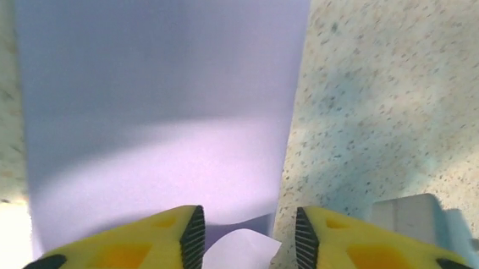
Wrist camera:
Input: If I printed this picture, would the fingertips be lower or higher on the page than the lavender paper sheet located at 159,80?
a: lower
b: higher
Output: a
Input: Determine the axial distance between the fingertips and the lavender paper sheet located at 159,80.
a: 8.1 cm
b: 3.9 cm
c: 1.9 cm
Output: b
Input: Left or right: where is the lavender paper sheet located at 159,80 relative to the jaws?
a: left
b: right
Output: a
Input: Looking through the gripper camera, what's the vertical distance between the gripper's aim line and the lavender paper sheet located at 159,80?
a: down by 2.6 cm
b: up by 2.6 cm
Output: b
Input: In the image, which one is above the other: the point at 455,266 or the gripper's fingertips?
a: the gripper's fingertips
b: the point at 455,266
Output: a
